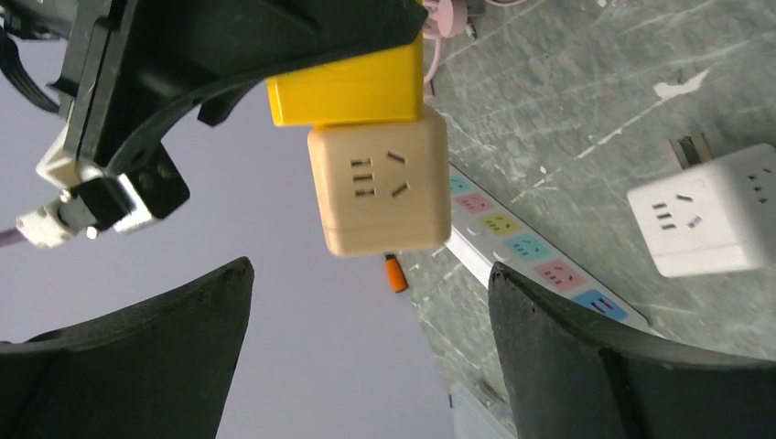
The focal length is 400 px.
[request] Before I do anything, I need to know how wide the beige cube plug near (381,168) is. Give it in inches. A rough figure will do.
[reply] I'd say 2 in.
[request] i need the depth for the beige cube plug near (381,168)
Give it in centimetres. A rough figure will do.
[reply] 16 cm, roughly.
